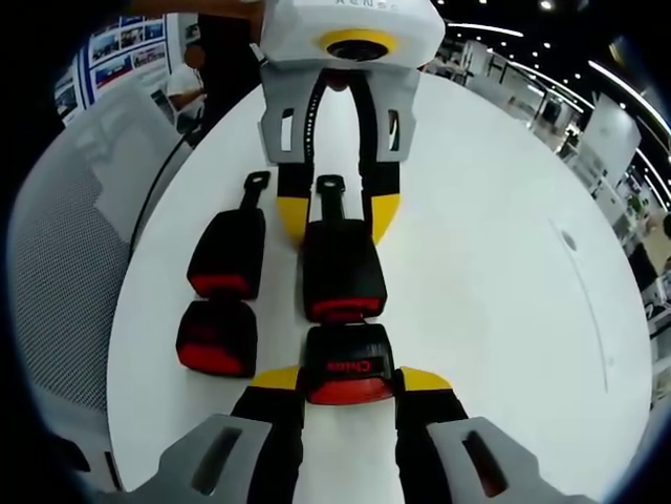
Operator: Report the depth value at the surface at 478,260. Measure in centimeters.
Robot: 19.1 centimeters, roughly.
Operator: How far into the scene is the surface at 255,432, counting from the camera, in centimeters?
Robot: The camera is 4.9 centimeters from the surface at 255,432.
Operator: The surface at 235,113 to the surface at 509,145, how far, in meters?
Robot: Somewhere around 0.682 meters.
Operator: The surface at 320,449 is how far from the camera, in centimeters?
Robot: Around 10.4 centimeters.
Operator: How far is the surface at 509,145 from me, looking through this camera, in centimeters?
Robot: Depth: 41.0 centimeters.
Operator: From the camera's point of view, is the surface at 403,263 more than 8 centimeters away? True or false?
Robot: true
